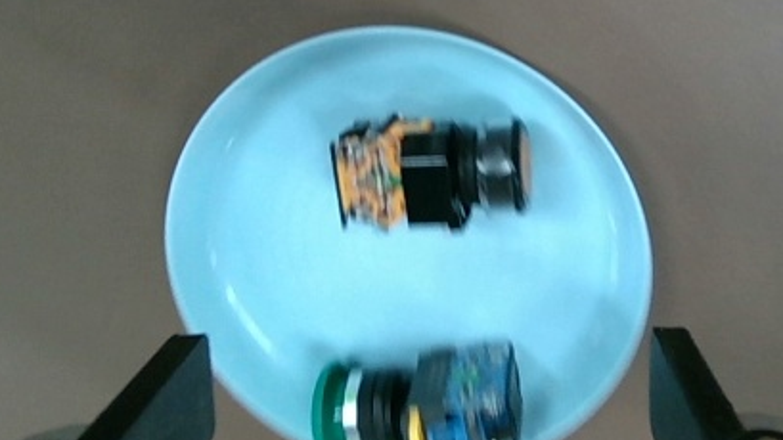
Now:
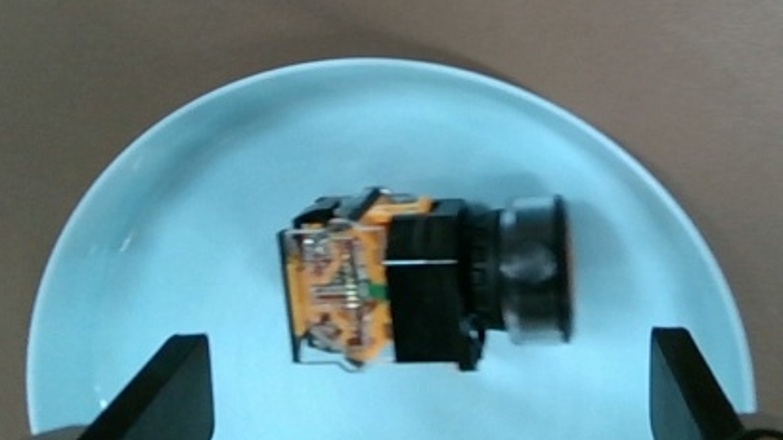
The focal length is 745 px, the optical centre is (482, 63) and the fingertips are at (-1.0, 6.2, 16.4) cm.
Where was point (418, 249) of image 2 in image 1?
[423, 155]
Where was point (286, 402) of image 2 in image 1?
[337, 258]
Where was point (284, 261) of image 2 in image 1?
[334, 162]
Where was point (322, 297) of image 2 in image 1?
[360, 185]
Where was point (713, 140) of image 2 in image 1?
[626, 78]
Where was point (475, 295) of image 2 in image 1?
[460, 183]
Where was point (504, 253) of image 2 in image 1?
[479, 157]
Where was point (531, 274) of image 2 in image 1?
[496, 171]
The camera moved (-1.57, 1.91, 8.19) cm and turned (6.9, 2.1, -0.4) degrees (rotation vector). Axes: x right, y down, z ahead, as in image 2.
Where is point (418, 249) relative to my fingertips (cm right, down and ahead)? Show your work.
Same point in image 1: (423, 155)
Lens distortion: small
With the camera's turn undone = (423, 155) rotated by (-6.9, -2.1, 0.4) degrees = (393, 248)
Shift in x = 393 - 418 = -25 px
Pixels from centre = 393 - 482 = -89 px
Depth = (focal length * move right - pixels from centre * move ahead) / shift = (745 * (-1.57) - (-89) * 8.19) / (-25) = (-1169.65 - (-728.91)) / (-25) = -440.74 / (-25) = 17.6 cm
Right of the camera = (x - centre x) * depth / focal length = (418 - 482) * 17.6 / 745 = -1.5 cm
Down from the camera = (y - centre y) * depth / focal length = (249 - 63) * 17.6 / 745 = 4.4 cm
Offset = (right, down, depth) - fingertips = (-1.5, 4.4, 17.6) - (-1.0, 6.2, 16.4) = (-0.5, -1.8, 1.2) cm
Between the fingers? maybe
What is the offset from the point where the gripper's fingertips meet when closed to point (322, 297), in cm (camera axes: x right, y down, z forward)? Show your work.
Same point in image 1: (360, 185)
Lens distortion: small, but the point shifts too little to triangulate reliably
Estimated depth: about 17.2 cm
Right of the camera = (x - centre x) * depth / focal length = (322 - 482) * 17.2 / 745 = -3.7 cm
Down from the camera = (y - centre y) * depth / focal length = (297 - 63) * 17.2 / 745 = 5.4 cm
Offset = (right, down, depth) - fingertips = (-3.7, 5.4, 17.2) - (-1.0, 6.2, 16.4) = (-2.7, -0.8, 0.8) cm
Between the fingers? maybe
